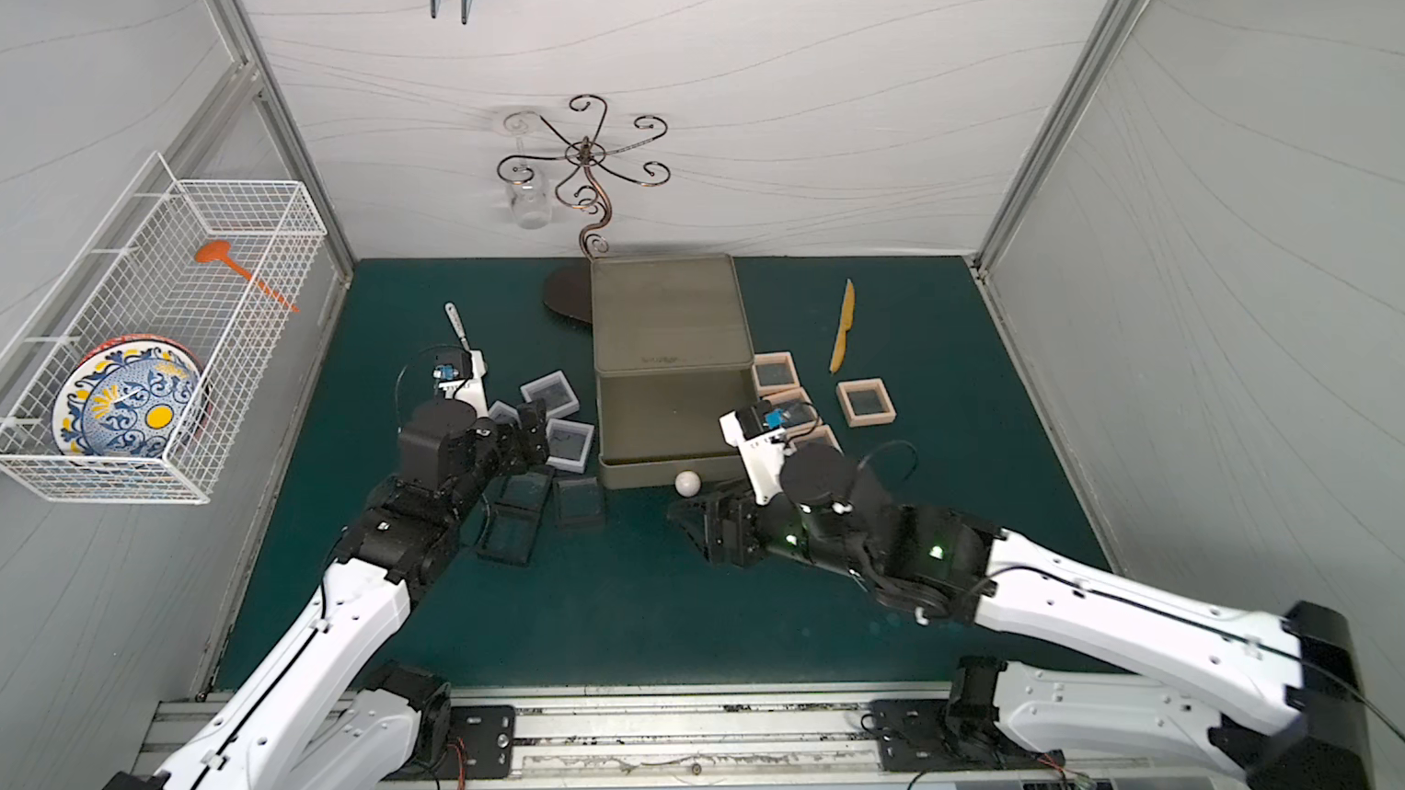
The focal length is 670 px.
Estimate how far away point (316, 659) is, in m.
0.477
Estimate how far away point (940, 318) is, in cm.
117.0
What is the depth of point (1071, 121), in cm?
101.9
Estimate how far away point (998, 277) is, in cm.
126.9
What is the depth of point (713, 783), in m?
0.730
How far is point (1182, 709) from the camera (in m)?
0.514
